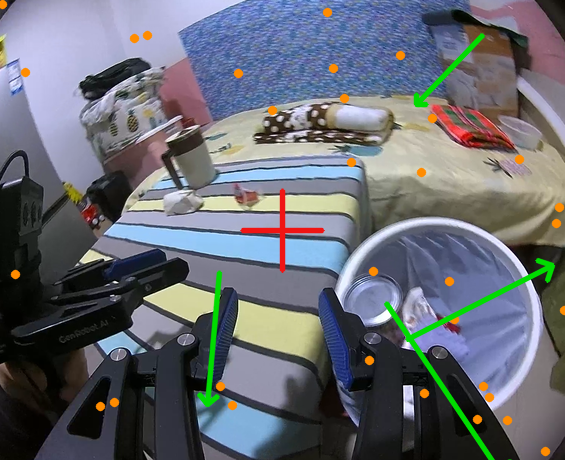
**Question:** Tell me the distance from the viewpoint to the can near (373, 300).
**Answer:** By my estimate, the can near (373, 300) is 175 mm from the camera.

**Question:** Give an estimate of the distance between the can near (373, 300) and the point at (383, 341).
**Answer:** Between the can near (373, 300) and the point at (383, 341), the distance is 111 mm.

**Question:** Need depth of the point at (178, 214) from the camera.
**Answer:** The range from the camera to the point at (178, 214) is 444 mm.

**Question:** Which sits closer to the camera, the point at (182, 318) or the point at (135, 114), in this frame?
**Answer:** Of the point at (135, 114) and the point at (182, 318), the one nearer the lens is the point at (182, 318).

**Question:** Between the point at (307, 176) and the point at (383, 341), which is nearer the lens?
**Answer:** The point at (383, 341) and the point at (307, 176) differ in depth, and the closer of them is the point at (383, 341).

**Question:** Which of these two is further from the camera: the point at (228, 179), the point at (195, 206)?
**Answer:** Between the point at (228, 179) and the point at (195, 206), the one lying at greater depth is the point at (228, 179).

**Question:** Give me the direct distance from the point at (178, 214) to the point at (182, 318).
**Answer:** The Euclidean distance from the point at (178, 214) to the point at (182, 318) measures 262 mm.

